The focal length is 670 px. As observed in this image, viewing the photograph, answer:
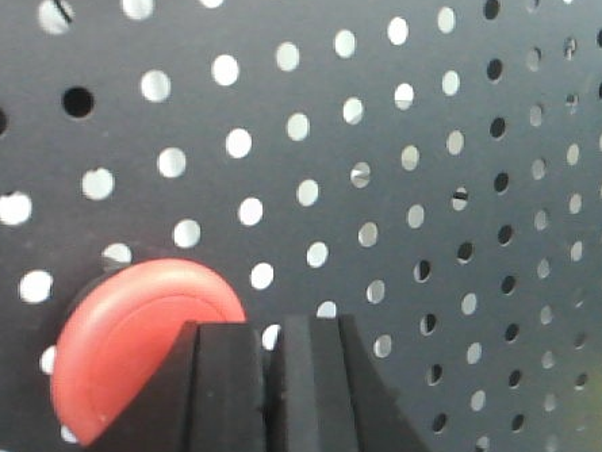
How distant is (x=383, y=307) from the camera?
0.561 feet

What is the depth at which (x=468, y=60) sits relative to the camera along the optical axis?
0.560 ft

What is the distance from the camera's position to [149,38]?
0.126 metres

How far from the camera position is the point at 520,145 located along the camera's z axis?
18.6 cm

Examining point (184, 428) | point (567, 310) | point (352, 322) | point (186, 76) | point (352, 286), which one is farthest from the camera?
point (567, 310)

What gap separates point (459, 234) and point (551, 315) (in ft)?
0.169

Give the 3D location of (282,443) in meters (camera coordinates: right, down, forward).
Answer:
(-0.002, 0.026, 0.082)

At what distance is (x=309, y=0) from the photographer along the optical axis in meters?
0.143

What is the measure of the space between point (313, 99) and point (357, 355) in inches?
2.66

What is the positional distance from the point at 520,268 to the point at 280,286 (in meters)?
0.080

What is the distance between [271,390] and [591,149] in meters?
0.150

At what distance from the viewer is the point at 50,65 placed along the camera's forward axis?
0.118m

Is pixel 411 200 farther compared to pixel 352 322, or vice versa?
pixel 411 200

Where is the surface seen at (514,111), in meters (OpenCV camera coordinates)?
(0.058, -0.031, 0.182)

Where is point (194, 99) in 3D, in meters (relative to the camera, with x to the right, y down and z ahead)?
(-0.022, -0.026, 0.133)

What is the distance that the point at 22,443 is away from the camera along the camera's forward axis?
13.0 cm

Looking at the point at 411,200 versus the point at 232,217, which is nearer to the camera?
the point at 232,217

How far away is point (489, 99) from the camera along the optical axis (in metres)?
0.177

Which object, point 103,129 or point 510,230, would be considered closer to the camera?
point 103,129

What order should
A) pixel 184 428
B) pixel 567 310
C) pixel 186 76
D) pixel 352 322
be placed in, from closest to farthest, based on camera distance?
pixel 184 428, pixel 352 322, pixel 186 76, pixel 567 310

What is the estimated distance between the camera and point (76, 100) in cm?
12.7

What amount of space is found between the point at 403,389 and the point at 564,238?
70 millimetres

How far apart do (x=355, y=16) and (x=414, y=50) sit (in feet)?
0.064
